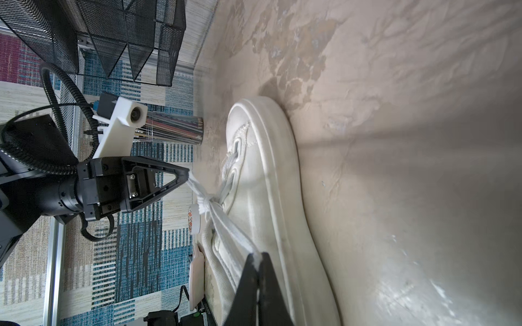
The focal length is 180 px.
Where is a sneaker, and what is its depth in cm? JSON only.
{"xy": [261, 185], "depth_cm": 17.7}
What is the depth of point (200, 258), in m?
0.518
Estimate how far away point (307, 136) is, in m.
0.178
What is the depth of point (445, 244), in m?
0.093
